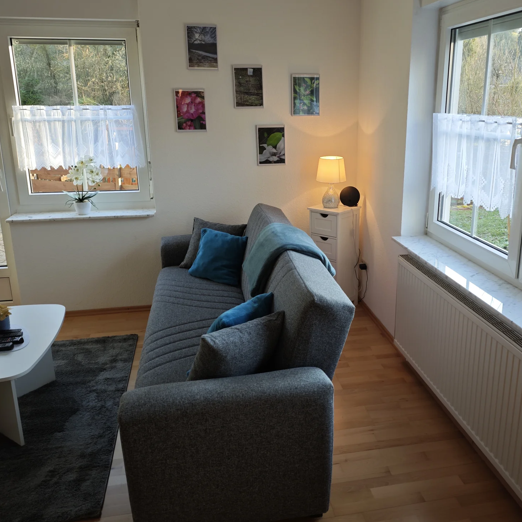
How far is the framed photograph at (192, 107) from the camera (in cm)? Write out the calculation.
Edges: (190, 89), (190, 130)
Real size: about 30.1 cm
Size in the image = 130 - 89 = 41 px
Focal length: about 510 px
Depth = focal length * real size / size in the image = 510 * 30.1 / 41 = 374.4 cm
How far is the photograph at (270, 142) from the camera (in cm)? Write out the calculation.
Edges: (268, 125), (268, 164)
Real size: about 29.6 cm
Size in the image = 164 - 125 = 39 px
Depth = focal length * real size / size in the image = 510 * 29.6 / 39 = 387.1 cm
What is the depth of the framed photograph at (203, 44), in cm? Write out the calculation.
Edges: (201, 24), (203, 69)
Real size: about 32.0 cm
Size in the image = sqrt((203 - 201)^2 + (69 - 24)^2) = 45 px
Depth = focal length * real size / size in the image = 510 * 32.0 / 45 = 362.7 cm
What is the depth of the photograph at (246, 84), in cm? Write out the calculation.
Edges: (248, 66), (248, 107)
Real size: about 30.4 cm
Size in the image = 107 - 66 = 41 px
Depth = focal length * real size / size in the image = 510 * 30.4 / 41 = 378.1 cm
